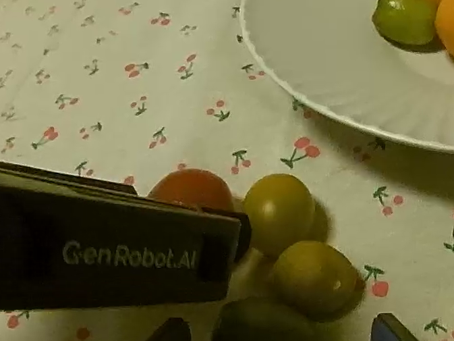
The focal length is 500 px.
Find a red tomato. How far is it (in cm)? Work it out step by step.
Pixel: (197, 188)
Edges: (158, 183), (231, 192)
Apparent size = √((231 - 158)² + (192 - 183)²) = 74 px
True size ≈ 2.9 cm
Distance = focal length · true size / apparent size = 500 · 2.9 / 74 = 19.6 cm
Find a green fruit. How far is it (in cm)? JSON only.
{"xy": [403, 18], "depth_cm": 23.0}
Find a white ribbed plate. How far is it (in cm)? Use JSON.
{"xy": [309, 3], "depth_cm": 24.6}
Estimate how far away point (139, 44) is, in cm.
29.5
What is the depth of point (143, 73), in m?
0.28
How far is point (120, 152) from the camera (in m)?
0.24
